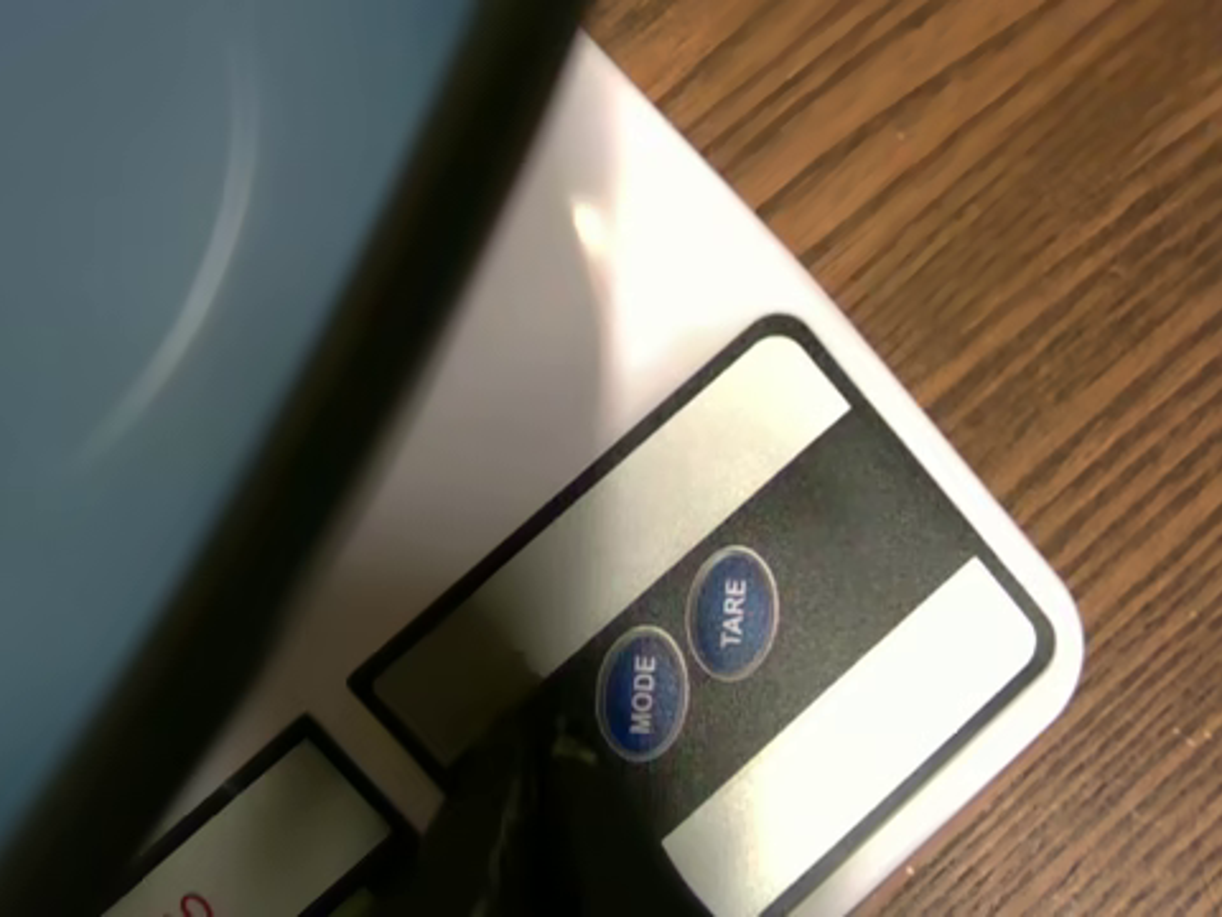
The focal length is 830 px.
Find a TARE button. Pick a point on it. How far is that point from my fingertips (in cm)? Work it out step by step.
Where the fingertips would meet: at (544, 753), depth ≈ 9.5 cm
TARE button: at (734, 589), depth ≈ 9.8 cm
Forward = object depth - fingertip depth = 9.8 - 9.5 = 0.3 cm
Right of the fingertips ≈ 2.2 cm
Down from the fingertips ≈ -1.8 cm
Distance = sqrt(forward^2 + right^2 + down^2) = sqrt(0.3^2 + 2.2^2 + (-1.8)^2) = 2.9 cm
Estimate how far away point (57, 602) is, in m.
0.095
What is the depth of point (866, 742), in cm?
9.9
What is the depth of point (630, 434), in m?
0.098
